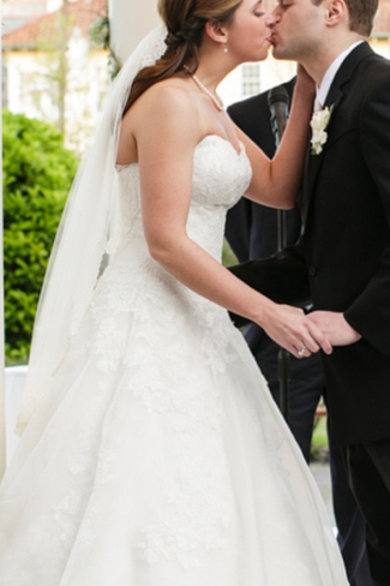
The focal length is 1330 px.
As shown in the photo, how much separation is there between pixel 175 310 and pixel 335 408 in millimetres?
540

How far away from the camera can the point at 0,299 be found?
12.6 ft

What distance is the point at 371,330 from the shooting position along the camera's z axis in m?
3.57

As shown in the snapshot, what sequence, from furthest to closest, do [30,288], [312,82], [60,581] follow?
[30,288] → [312,82] → [60,581]

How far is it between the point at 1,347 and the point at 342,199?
3.47ft

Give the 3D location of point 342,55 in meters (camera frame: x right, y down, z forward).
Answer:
(0.43, -0.69, 3.83)

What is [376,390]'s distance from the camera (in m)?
3.67

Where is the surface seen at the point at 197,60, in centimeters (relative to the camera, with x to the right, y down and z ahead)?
(1, -70, 400)

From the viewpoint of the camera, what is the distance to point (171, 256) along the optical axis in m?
3.72

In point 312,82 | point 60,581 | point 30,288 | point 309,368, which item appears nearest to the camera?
point 60,581

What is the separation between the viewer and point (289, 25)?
3.85 m

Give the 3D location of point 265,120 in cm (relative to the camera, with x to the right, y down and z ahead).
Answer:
(27, -67, 513)

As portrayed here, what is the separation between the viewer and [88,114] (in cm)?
1972

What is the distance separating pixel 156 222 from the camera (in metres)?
3.74

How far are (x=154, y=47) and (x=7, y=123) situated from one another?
7461mm

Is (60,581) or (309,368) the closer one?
(60,581)

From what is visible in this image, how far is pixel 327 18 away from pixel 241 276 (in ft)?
2.75

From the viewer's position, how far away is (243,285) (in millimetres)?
3744

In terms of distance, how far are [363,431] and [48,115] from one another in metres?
17.1

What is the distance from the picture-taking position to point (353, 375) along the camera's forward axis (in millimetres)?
3720

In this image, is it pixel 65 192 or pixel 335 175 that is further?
pixel 65 192

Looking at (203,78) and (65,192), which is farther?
(65,192)

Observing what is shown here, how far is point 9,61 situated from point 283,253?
17.5 meters
